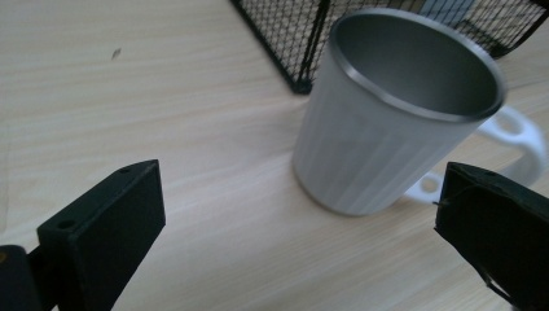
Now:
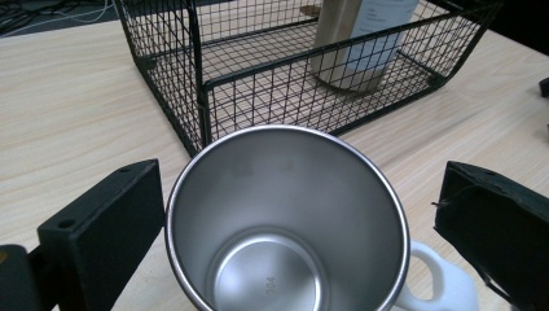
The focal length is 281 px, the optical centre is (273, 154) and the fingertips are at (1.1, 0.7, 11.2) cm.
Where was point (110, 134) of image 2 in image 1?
[208, 42]
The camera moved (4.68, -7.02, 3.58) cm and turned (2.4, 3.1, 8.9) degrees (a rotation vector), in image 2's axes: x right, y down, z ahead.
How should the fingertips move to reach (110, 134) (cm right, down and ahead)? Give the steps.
Match in image 1: (208, 42)
Lens distortion: small
Without the rotation = (208, 42) rotated by (-2.4, -3.1, -8.9) degrees = (177, 66)
Shift in y = 66 - 134 = -68 px
Pixels from centre = 66 - 154 = -88 px
Depth = (focal length × move down - pixels from centre × move ahead) / shift = (281 × (-7.02) - (-88) × 3.58) / (-68) = (-1972.62 - (-315.04)) / (-68) = -1657.58 / (-68) = 24.4 cm
Right of the camera = (x - centre x) × depth / focal length = (110 - 273) × 24.4 / 281 = -14.2 cm
Down from the camera = (y - centre y) × depth / focal length = (134 - 154) × 24.4 / 281 = -1.7 cm
From the fingertips = (right, down, depth) - fingertips = (-14.2, -1.7, 24.4) - (1.1, 0.7, 11.2) = (-15.3, -2.4, 13.2) cm
Would the fingertips close on that exact spot? no
